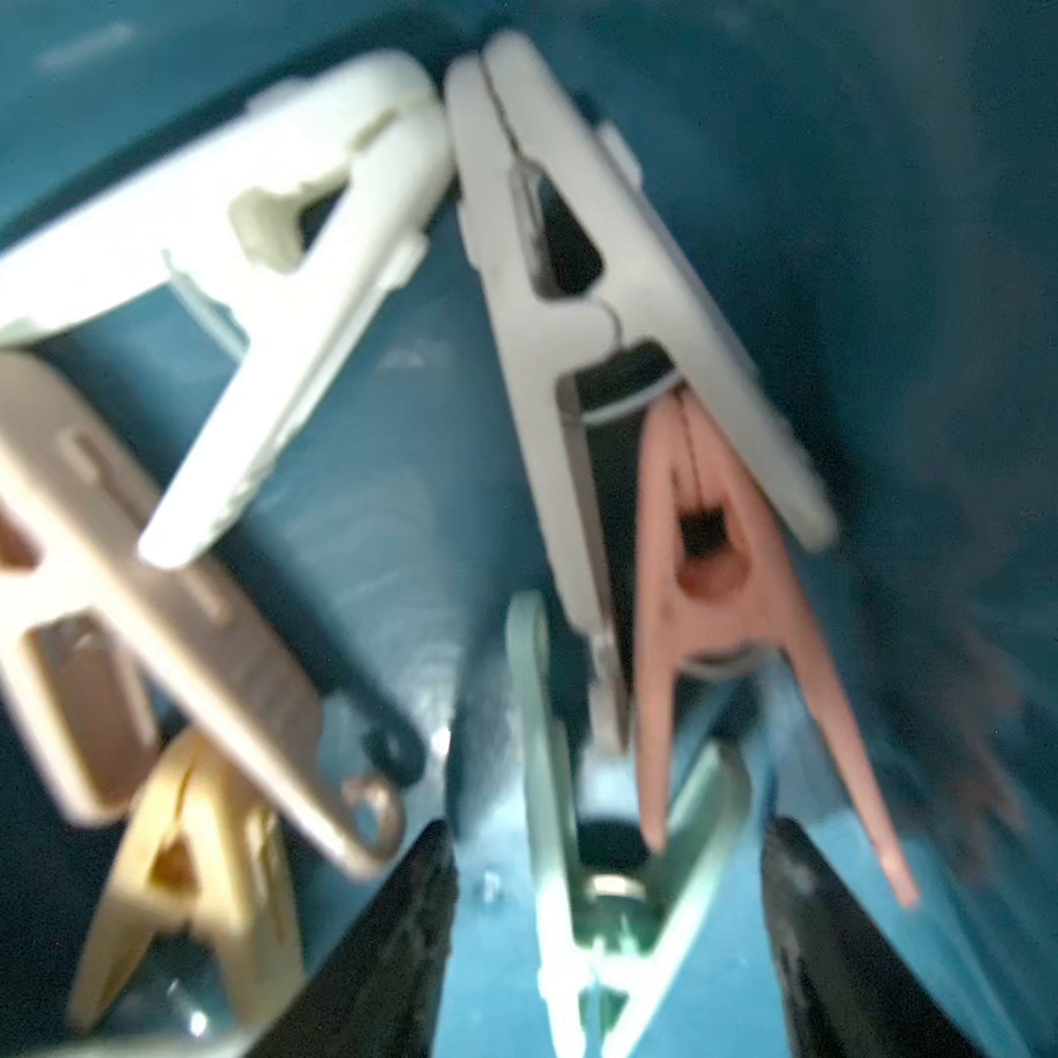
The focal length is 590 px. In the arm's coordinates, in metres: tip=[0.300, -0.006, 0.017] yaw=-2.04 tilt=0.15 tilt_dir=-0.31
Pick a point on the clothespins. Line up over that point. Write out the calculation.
Clothespins: pixel (180, 595)
Going straight down, the gripper lands at: (598, 846)
Error right in the image ≈ -0.053 m
Error up in the image ≈ 0.045 m
Image right, in the arm's axes = (cos(yaw), sin(yaw)) = (cos(-2.04), sin(-2.04)) = (-0.452, -0.892)
Image up, in the arm's axes = (-sin(yaw), cos(yaw)) = (0.892, -0.452)
Move = error right * image right + error up * image up = -0.053 * (-0.452, -0.892) + 0.045 * (0.892, -0.452) = (0.064, 0.027) m
Goal = tip + move = (0.300, -0.006) + (0.064, 0.027) = (0.364, 0.021) m
Distance to move = sqrt(0.064^2 + 0.027^2) = 0.069 m
Lined up before the move (within 0.02 m)? 0.069 >= 0.02, so no
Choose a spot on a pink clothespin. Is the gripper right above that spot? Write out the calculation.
Pink clothespin: pixel (709, 587)
Going straight down, the gripper lands at: (598, 846)
Error right in the image ≈ 0.014 m
Error up in the image ≈ 0.047 m
Image right, in the arm's axes = (cos(yaw), sin(yaw)) = (cos(-2.04), sin(-2.04)) = (-0.452, -0.892)
Image up, in the arm's axes = (-sin(yaw), cos(yaw)) = (0.892, -0.452)
Move = error right * image right + error up * image up = 0.014 * (-0.452, -0.892) + 0.047 * (0.892, -0.452) = (0.036, -0.034) m
Goal = tip + move = (0.300, -0.006) + (0.036, -0.034) = (0.336, -0.040) m
Distance to move = sqrt(0.036^2 + (-0.034)^2) = 0.050 m
Lined up (within 0.02 m)? 0.050 >= 0.02, so no
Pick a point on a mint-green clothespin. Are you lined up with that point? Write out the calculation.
Mint-green clothespin: pixel (535, 734)
Going straight down, the gripper lands at: (598, 846)
Error right in the image ≈ -0.009 m
Error up in the image ≈ 0.027 m
Image right, in the arm's axes = (cos(yaw), sin(yaw)) = (cos(-2.04), sin(-2.04)) = (-0.452, -0.892)
Image up, in the arm's axes = (-sin(yaw), cos(yaw)) = (0.892, -0.452)
Move = error right * image right + error up * image up = -0.009 * (-0.452, -0.892) + 0.027 * (0.892, -0.452) = (0.028, -0.004) m
Goal = tip + move = (0.300, -0.006) + (0.028, -0.004) = (0.328, -0.010) m
Distance to move = sqrt(0.028^2 + (-0.004)^2) = 0.028 m
Lined up (within 0.02 m)? 0.028 >= 0.02, so no
